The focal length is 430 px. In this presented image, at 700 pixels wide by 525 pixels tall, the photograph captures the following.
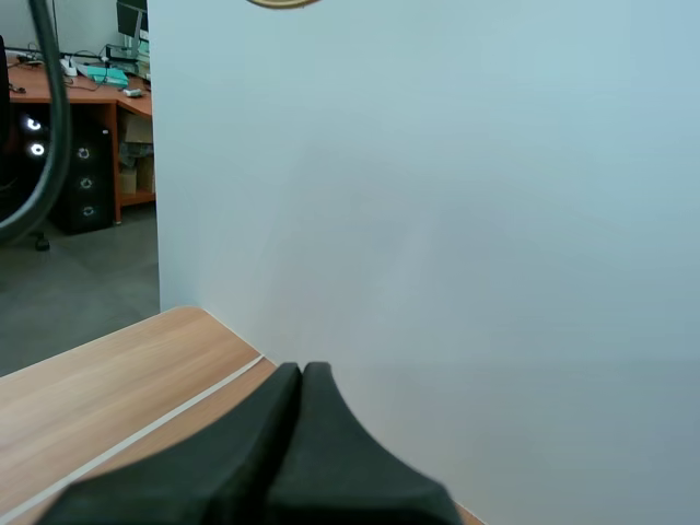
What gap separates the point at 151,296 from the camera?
211.2 cm

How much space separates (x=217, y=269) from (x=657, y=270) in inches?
27.37

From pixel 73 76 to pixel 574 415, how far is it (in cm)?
294.7

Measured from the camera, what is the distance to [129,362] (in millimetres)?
727

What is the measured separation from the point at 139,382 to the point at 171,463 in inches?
28.81

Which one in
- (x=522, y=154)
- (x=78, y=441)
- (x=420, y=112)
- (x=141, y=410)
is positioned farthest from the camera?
(x=141, y=410)

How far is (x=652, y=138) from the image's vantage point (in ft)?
1.232

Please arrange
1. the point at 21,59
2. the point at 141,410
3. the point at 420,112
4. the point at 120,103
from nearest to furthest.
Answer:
the point at 420,112
the point at 141,410
the point at 120,103
the point at 21,59

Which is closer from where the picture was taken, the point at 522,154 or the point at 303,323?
the point at 522,154

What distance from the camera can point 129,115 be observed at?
236.5 cm

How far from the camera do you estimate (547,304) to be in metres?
0.473

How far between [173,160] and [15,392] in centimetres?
45.3

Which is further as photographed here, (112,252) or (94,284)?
(112,252)

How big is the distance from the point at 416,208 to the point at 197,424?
466 millimetres

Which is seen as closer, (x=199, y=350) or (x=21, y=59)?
(x=199, y=350)

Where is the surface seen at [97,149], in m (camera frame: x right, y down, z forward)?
(-1.403, -0.642, 2.318)

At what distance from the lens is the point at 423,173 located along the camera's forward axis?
50.9 centimetres

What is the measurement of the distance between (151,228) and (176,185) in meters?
2.102

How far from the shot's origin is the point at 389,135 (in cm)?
51.9

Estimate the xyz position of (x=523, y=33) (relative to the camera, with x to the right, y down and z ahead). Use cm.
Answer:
(16.4, -22.4, 40.6)

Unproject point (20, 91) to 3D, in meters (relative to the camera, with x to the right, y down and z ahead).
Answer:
(-1.573, -0.826, 1.995)

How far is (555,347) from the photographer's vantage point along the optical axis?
0.483 m

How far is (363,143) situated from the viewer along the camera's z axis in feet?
1.781
